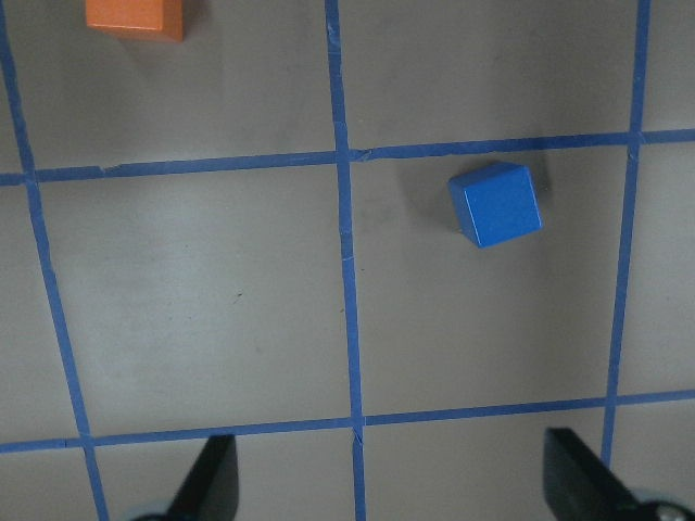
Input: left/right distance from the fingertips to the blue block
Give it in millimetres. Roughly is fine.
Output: 92 millimetres right.
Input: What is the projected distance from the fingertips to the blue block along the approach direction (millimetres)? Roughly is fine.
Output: 213 millimetres.
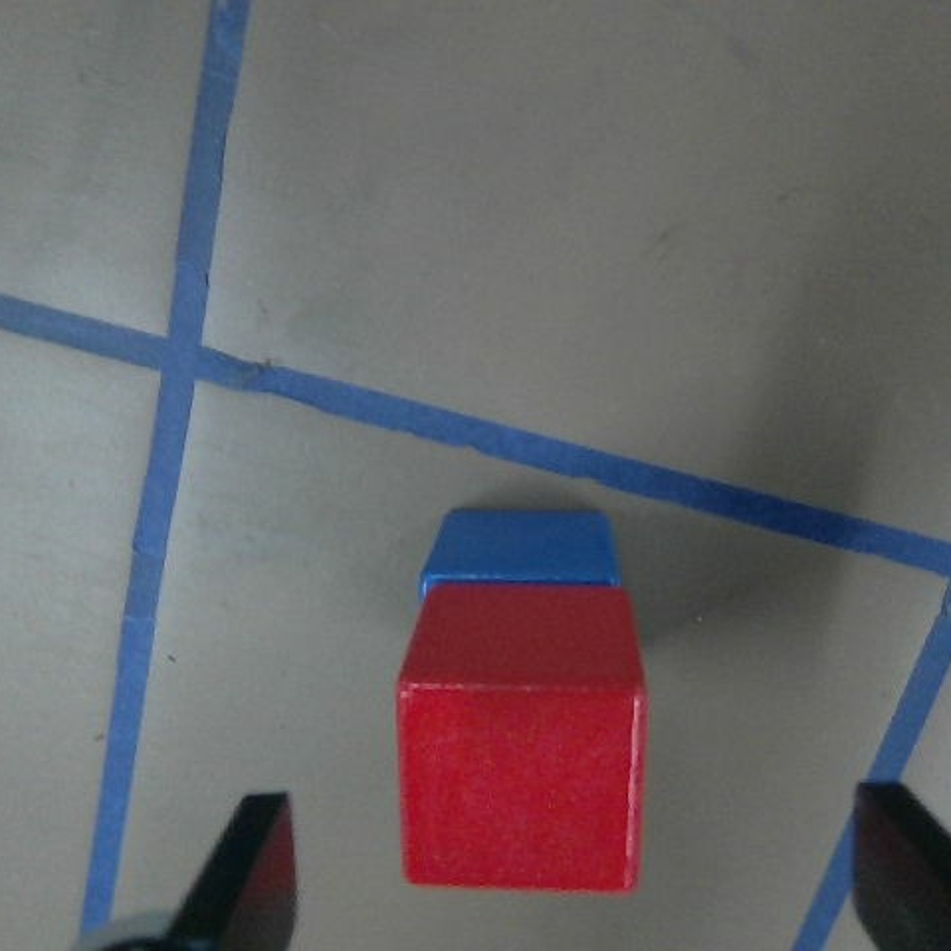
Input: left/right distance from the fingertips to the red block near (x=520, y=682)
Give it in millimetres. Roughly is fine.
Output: 8 millimetres left.
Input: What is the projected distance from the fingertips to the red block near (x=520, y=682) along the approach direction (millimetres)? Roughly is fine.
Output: 24 millimetres.
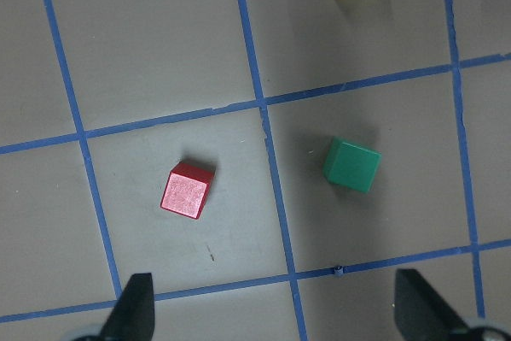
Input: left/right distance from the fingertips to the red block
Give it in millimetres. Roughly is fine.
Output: 76 millimetres left.
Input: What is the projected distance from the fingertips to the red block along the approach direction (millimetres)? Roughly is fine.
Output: 304 millimetres.
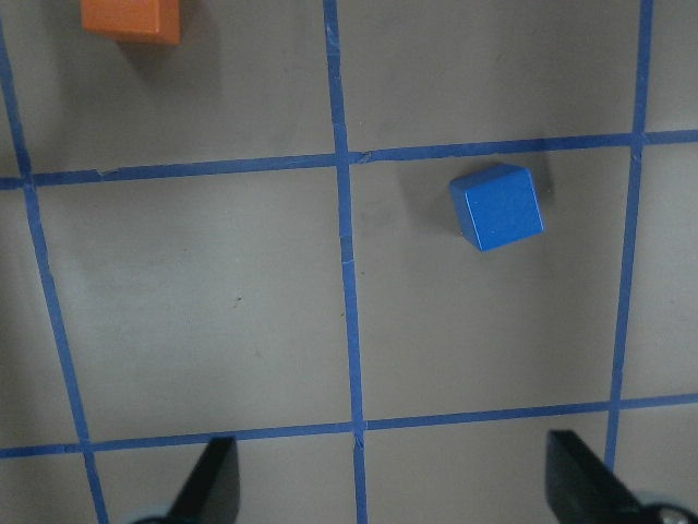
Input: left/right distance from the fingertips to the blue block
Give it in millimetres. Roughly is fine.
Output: 90 millimetres right.
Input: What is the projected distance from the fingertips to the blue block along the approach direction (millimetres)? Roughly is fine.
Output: 210 millimetres.
